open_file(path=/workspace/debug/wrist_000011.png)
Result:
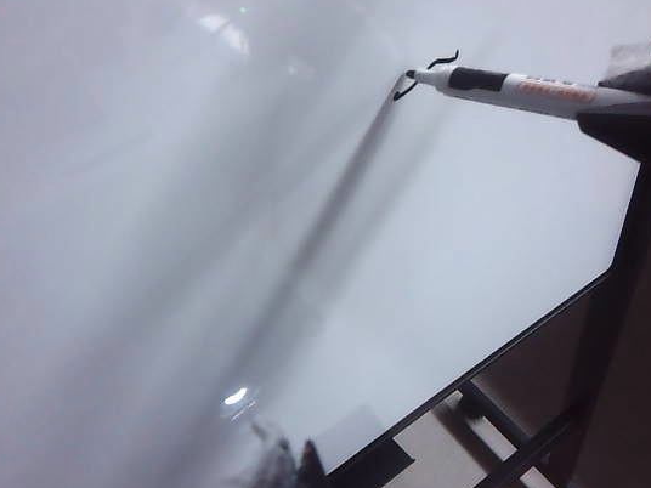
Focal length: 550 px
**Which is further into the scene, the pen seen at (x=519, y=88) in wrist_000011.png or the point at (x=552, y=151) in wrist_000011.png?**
The point at (x=552, y=151) in wrist_000011.png

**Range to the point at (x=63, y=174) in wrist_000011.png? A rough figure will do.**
22 centimetres

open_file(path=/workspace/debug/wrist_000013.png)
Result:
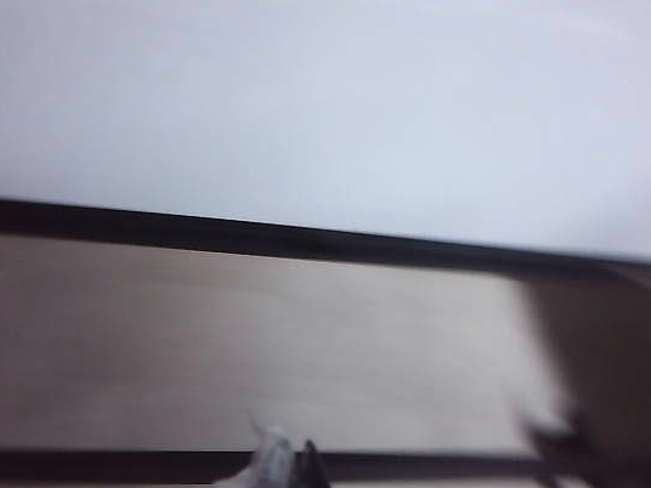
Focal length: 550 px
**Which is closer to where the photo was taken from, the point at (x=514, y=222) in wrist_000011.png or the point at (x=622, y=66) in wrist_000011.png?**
The point at (x=622, y=66) in wrist_000011.png

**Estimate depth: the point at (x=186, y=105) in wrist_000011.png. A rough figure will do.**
23 centimetres

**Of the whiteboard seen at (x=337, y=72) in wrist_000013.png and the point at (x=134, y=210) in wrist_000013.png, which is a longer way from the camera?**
The point at (x=134, y=210) in wrist_000013.png

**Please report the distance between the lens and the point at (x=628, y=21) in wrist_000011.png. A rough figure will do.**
38 centimetres

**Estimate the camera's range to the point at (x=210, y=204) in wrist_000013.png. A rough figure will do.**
44 centimetres

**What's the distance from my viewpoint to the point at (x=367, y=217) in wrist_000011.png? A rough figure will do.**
34 centimetres

